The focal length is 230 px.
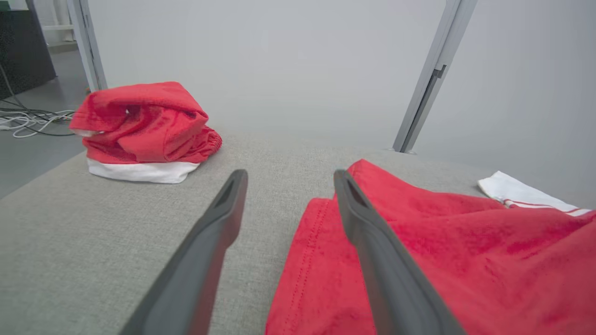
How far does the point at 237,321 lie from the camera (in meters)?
0.160

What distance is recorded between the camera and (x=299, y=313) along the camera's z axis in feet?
0.476

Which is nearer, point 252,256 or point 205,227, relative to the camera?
point 205,227

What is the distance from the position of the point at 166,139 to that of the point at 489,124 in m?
0.830

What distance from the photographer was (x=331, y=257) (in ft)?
0.574

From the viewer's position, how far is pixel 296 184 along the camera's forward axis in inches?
11.51

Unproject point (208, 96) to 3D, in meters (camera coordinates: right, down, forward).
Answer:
(-0.282, -0.216, 0.727)

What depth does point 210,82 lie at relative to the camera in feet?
2.300

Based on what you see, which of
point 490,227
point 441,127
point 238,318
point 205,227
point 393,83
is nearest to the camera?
point 205,227

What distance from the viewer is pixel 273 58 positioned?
639 millimetres

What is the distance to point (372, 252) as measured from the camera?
6.7 cm

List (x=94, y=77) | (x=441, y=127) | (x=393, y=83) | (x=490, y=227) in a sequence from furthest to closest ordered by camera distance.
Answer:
(x=94, y=77) → (x=441, y=127) → (x=393, y=83) → (x=490, y=227)

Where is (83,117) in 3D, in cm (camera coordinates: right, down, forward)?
(-24.1, -5.3, 24.7)

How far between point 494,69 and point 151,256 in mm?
826

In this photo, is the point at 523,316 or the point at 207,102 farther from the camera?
the point at 207,102

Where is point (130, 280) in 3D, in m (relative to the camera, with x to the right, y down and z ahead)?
(-0.131, 0.092, 0.174)

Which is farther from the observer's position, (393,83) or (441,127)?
(441,127)

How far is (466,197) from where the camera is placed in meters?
0.265

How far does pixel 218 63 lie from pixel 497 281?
74.4 centimetres

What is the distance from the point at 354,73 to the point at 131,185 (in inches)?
22.84

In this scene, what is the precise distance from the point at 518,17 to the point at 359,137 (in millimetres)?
485

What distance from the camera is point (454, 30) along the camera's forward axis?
0.550 meters

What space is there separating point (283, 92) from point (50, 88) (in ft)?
5.778
